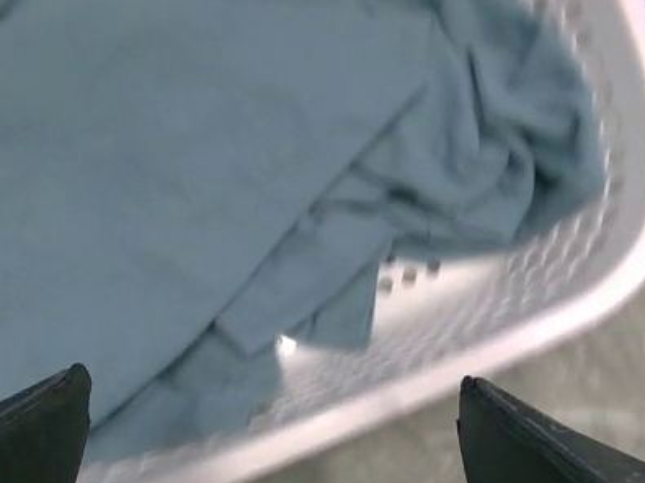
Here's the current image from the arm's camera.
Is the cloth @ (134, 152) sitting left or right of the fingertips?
left
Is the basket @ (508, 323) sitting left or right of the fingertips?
right
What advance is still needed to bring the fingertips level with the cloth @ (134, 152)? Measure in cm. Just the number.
11.9
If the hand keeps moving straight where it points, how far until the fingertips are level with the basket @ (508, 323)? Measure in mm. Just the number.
50
